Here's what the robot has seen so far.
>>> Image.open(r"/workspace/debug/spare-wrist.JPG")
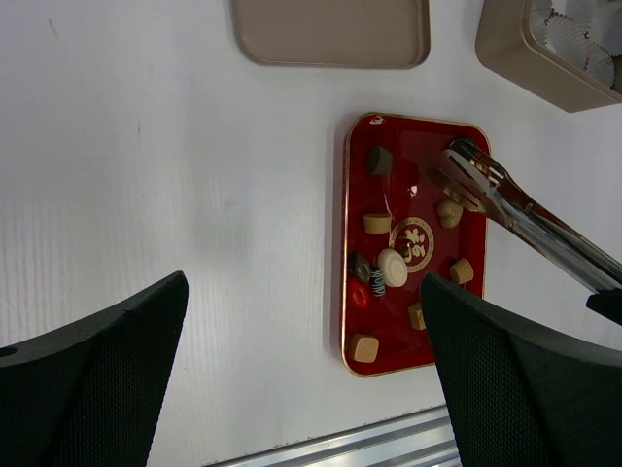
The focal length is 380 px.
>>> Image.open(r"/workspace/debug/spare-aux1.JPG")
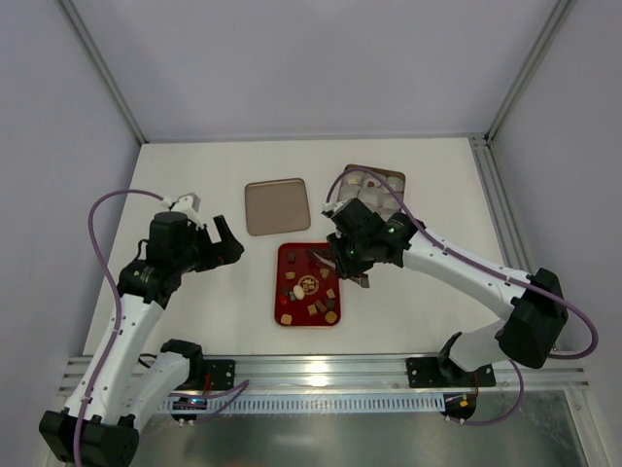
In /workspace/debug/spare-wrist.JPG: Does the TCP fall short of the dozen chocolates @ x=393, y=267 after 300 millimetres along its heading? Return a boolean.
False
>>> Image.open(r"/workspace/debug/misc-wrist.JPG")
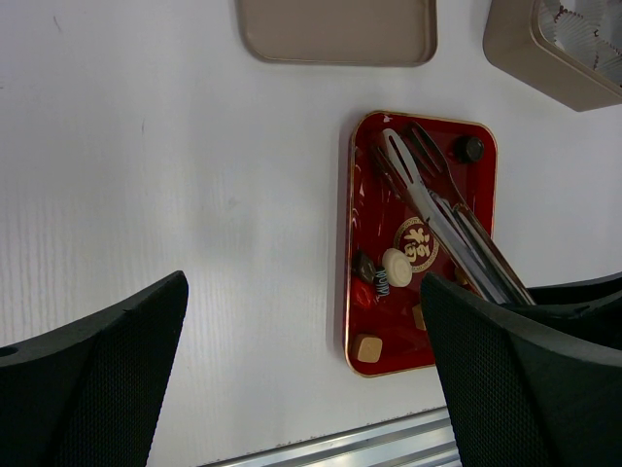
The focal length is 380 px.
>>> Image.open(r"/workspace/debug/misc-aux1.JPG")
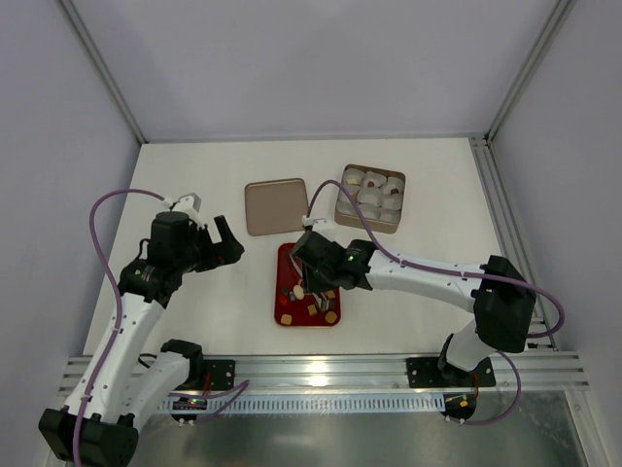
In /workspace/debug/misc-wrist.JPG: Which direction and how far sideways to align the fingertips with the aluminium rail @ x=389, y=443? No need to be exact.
82 millimetres right.
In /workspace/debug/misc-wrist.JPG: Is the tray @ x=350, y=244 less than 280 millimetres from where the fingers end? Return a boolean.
True
